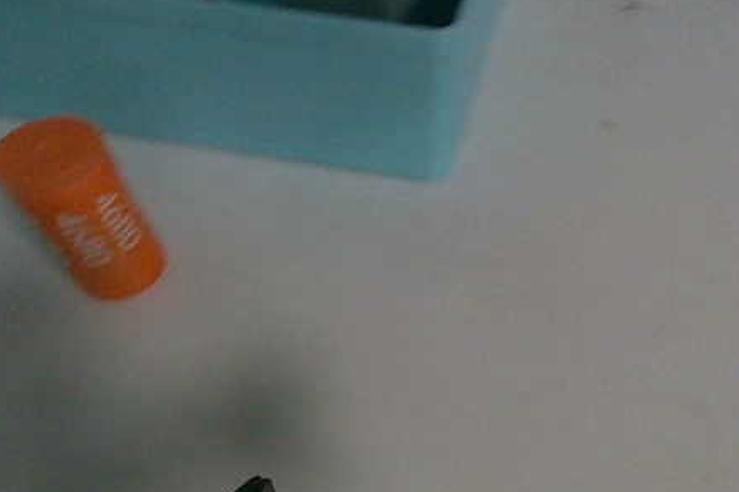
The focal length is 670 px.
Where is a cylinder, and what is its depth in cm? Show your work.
Pixel: (81, 209)
Endpoints: (23, 126), (150, 287)
Size in the image = √((150 - 23)² + (287 - 126)²) = 205 px
Physical size ≈ 9.0 cm
Distance from the camera = focal length · physical size / size in the image = 670 · 9.0 / 205 = 29.4 cm
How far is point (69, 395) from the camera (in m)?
0.313
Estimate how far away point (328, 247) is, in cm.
36.5
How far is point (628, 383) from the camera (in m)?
0.325
